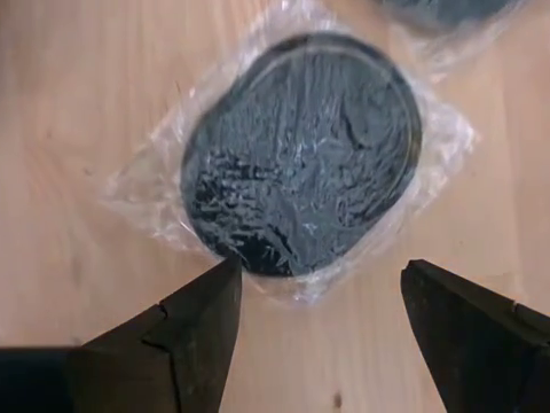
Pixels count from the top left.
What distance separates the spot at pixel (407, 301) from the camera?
The spot at pixel (407, 301) sits about 10.1 cm away.
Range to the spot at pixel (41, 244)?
It's 13.6 cm away.
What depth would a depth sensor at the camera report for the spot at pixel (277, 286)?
It's 14.0 cm away.
